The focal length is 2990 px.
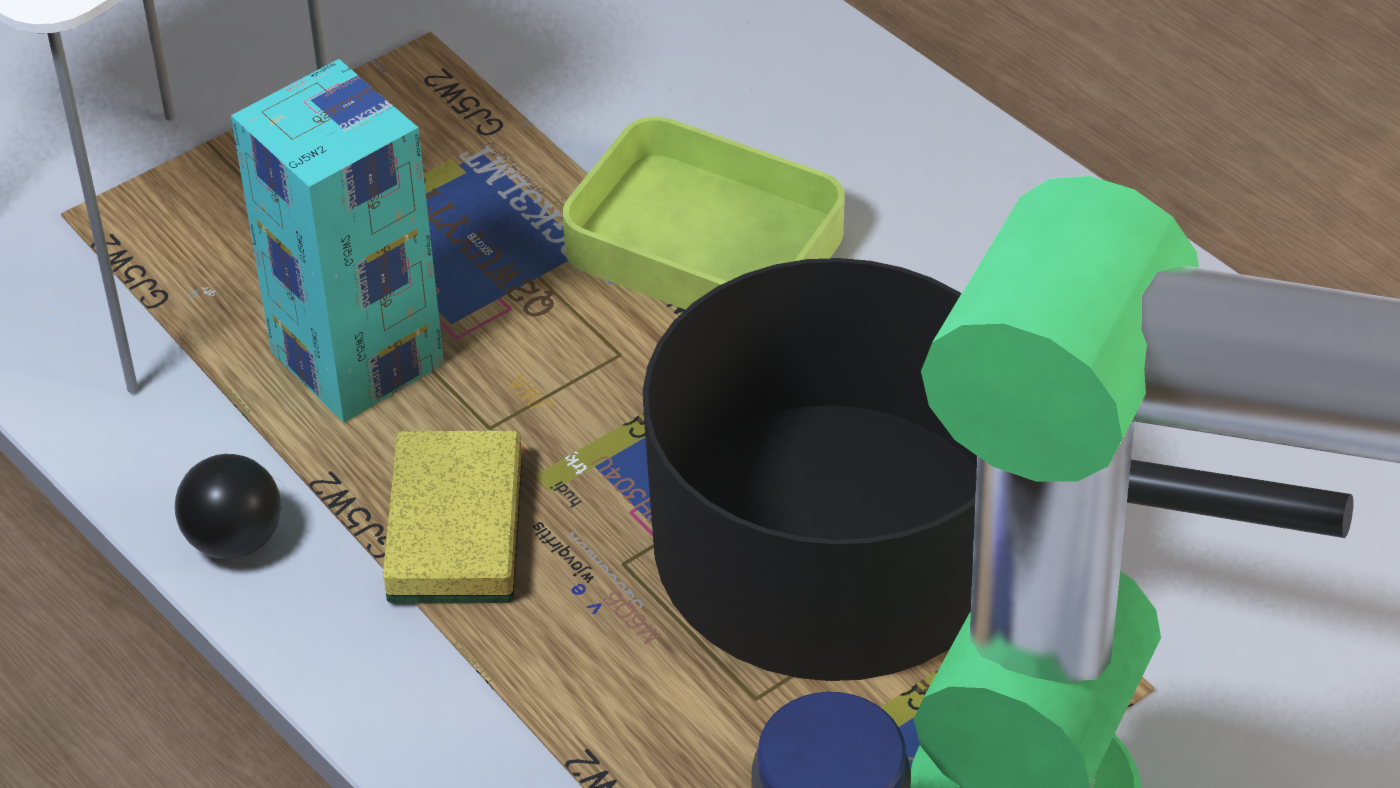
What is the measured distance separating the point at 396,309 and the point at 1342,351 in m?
0.62

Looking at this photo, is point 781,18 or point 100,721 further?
point 100,721

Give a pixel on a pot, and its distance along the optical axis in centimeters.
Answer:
(844,457), 165.5 centimeters

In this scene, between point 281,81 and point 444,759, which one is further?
point 281,81

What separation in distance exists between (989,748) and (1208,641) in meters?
0.24

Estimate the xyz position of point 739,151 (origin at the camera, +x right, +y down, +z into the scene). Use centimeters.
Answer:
(2.4, -14.5, 178.9)

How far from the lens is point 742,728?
1.54 m

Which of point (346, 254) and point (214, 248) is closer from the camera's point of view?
point (346, 254)

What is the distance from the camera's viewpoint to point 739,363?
1.64 metres

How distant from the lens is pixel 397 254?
162.6cm

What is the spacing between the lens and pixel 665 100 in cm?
186.7

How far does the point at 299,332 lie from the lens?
1665 millimetres

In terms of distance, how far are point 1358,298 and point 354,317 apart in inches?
24.27

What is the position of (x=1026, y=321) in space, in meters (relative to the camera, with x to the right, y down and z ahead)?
(0.129, -0.029, 1.180)

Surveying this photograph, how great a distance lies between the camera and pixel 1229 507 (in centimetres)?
146.5

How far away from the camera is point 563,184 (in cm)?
181.3

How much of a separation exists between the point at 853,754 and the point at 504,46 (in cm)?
68.6

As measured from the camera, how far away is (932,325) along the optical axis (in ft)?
5.29

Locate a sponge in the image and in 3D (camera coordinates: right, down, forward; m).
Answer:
(453, 517), at (-0.132, 0.066, 1.602)
